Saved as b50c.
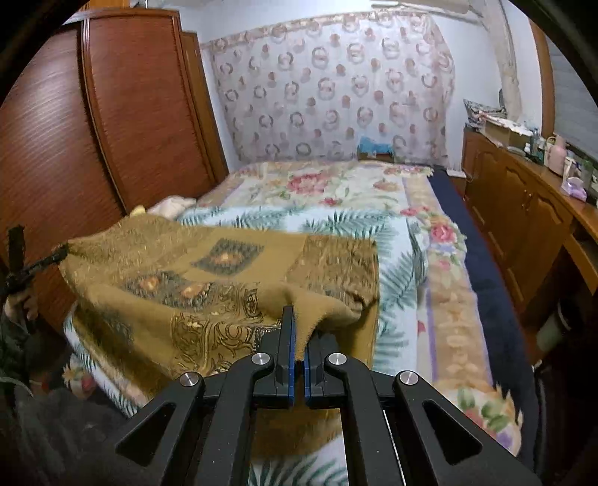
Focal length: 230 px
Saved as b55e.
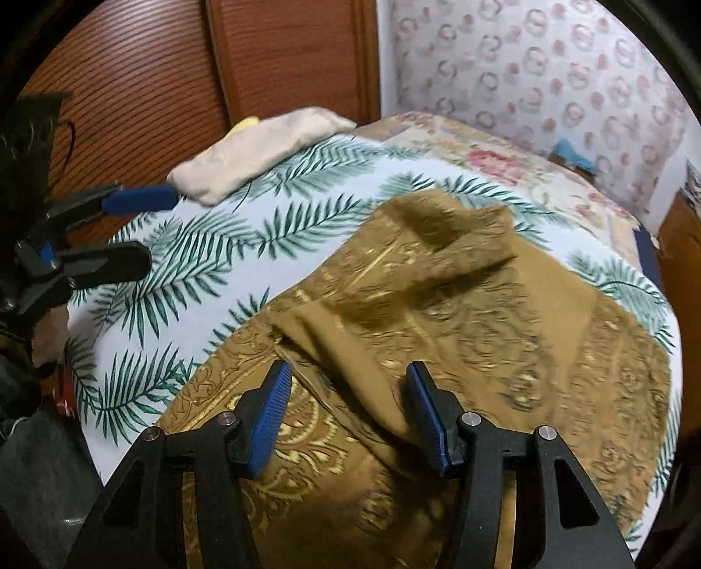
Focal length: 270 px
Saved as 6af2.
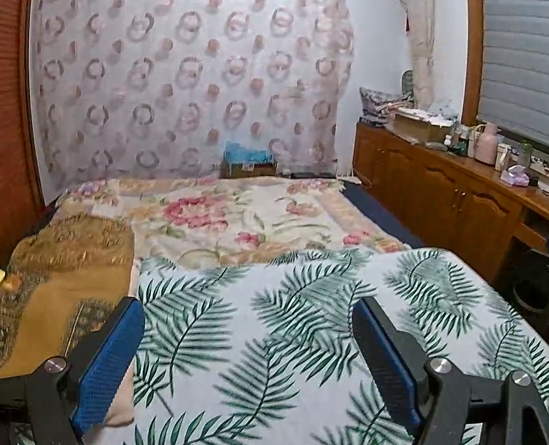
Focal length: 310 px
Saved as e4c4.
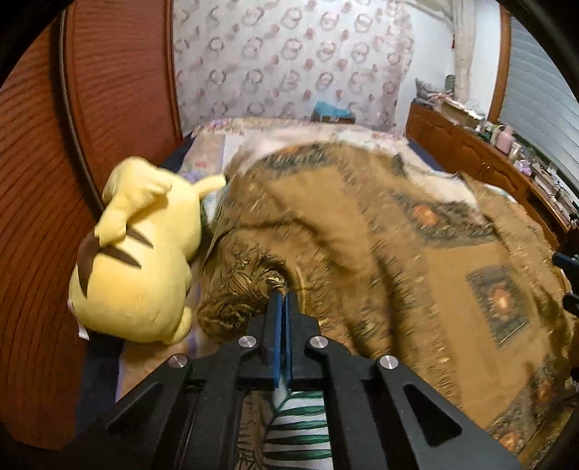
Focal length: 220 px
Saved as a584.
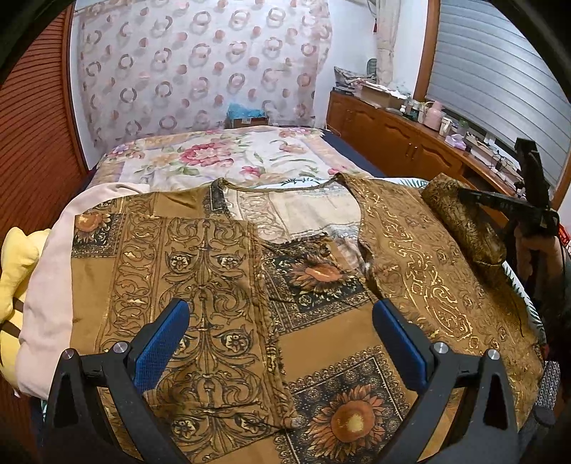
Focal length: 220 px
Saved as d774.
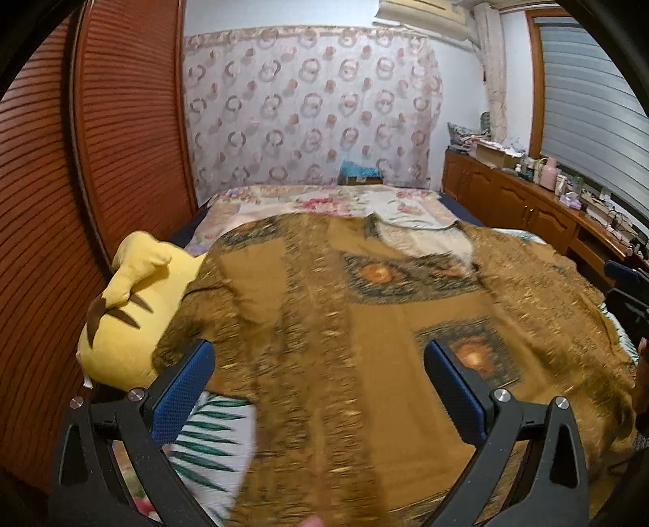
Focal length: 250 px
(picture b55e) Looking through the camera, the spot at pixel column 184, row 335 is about 0.16m away.
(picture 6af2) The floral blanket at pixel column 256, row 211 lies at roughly 1.18m from the camera.
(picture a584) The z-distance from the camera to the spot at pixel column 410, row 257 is 0.21m.
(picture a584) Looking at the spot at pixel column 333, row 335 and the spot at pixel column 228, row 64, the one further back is the spot at pixel column 228, row 64.
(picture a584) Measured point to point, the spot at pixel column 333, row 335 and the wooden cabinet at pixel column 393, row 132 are 1.62m apart.
